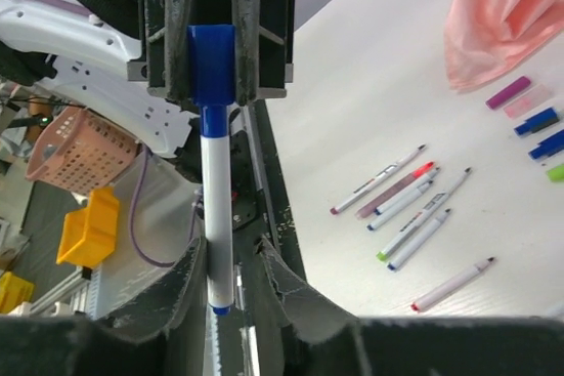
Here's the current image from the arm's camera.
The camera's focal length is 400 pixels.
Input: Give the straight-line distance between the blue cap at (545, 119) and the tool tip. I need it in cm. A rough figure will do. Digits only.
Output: 38
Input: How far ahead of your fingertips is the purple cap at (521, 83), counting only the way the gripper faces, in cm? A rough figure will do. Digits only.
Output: 27
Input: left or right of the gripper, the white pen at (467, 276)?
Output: right
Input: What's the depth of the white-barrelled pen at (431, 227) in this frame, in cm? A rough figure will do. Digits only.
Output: 41
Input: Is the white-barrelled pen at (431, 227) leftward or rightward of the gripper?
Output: right
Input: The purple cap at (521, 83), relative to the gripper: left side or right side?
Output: right
